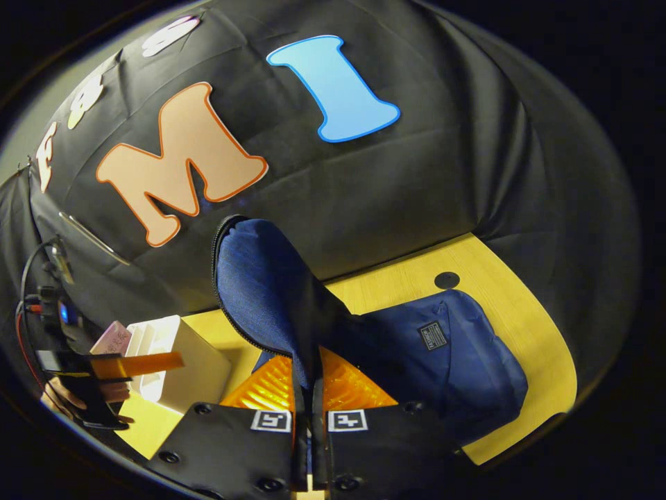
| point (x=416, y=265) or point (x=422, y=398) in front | point (x=422, y=398) |
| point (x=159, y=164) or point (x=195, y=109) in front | point (x=195, y=109) |
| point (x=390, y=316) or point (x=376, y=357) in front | point (x=376, y=357) |
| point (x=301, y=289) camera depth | 143mm |
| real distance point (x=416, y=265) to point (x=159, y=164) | 625mm |
